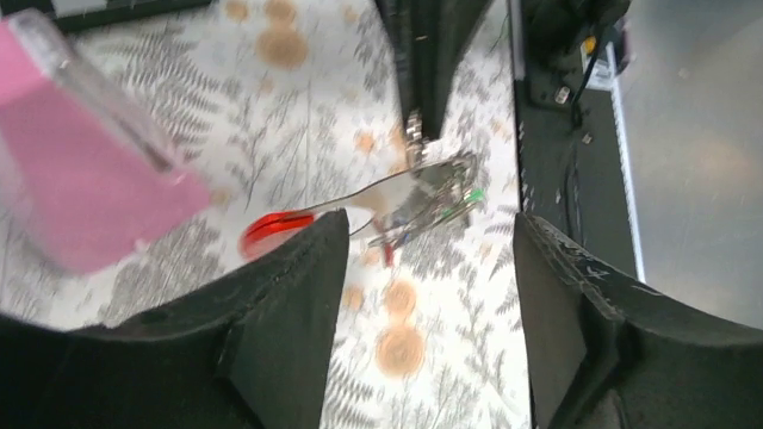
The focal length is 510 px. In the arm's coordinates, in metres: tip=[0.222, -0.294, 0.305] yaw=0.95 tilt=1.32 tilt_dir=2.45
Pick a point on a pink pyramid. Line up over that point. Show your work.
Pink pyramid: at (63, 157)
Going straight down, the gripper lands at: (330, 336)
Offset right in the image ≈ -0.155 m
Offset up in the image ≈ 0.064 m
Image right, in the arm's axes = (cos(yaw), sin(yaw)) = (cos(0.95), sin(0.95)) = (0.582, 0.813)
Image up, in the arm's axes = (-sin(yaw), cos(yaw)) = (-0.813, 0.582)
Move = offset right × image right + offset up × image up = -0.155 × (0.582, 0.813) + 0.064 × (-0.813, 0.582) = (-0.142, -0.089) m
New position = tip + move = (0.222, -0.294) + (-0.142, -0.089) = (0.080, -0.383) m
Length of the move = √((-0.142)² + (-0.089)²) = 0.168 m
Lined up already (within 0.02 m)? 0.168 ≥ 0.02, so no
